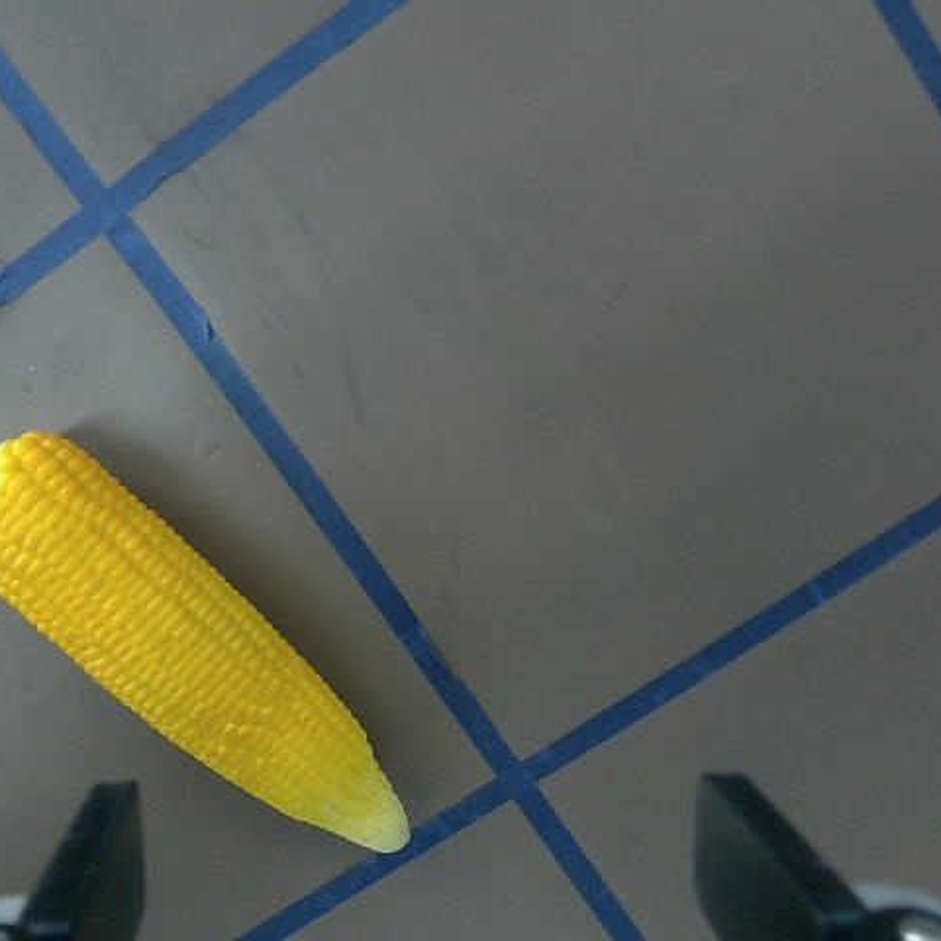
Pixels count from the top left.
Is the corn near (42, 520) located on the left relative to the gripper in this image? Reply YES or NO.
YES
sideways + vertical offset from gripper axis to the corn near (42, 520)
9.9 centimetres to the left, 3.3 centimetres up
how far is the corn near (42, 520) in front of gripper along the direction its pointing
10.7 centimetres
